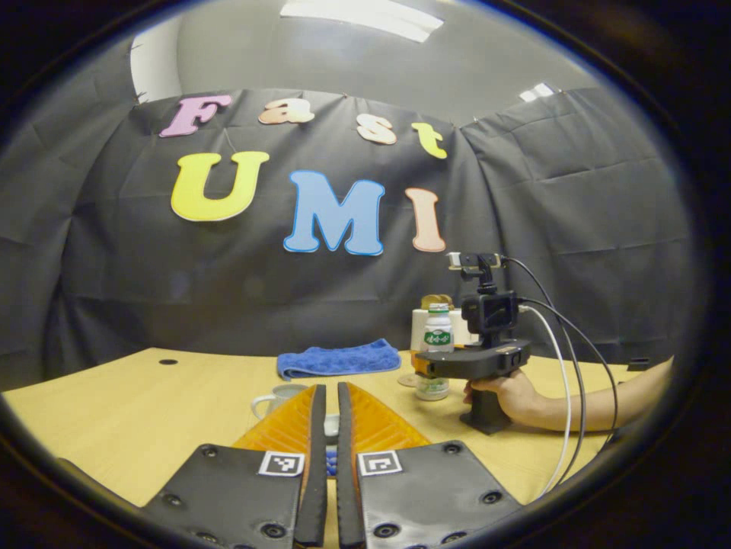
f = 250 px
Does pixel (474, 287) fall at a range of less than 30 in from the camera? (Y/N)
N
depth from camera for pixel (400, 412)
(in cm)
35.5 cm
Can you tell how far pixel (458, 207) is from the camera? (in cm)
102.8 cm
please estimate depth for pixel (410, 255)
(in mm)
914 mm
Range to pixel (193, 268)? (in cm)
64.5 cm
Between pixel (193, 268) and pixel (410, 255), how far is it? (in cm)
76.7 cm
